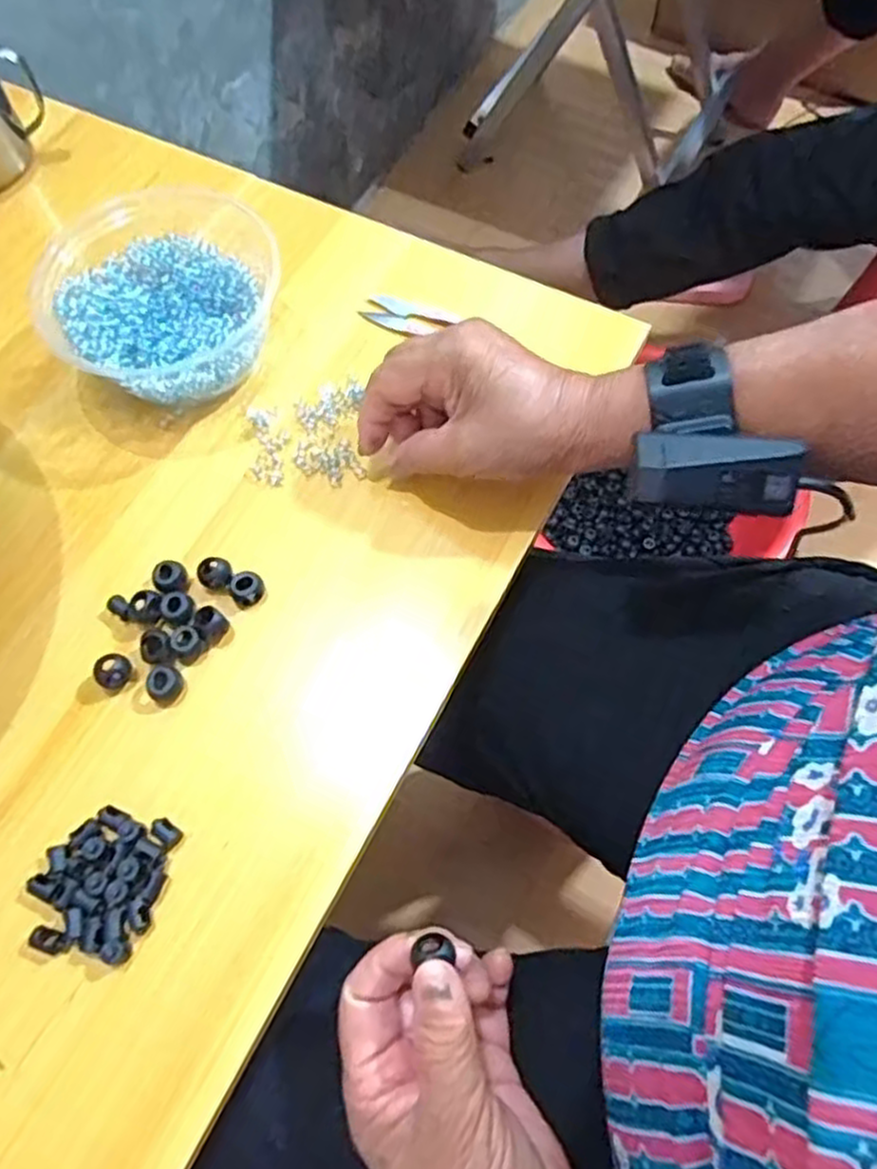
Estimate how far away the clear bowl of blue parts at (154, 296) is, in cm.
44.7
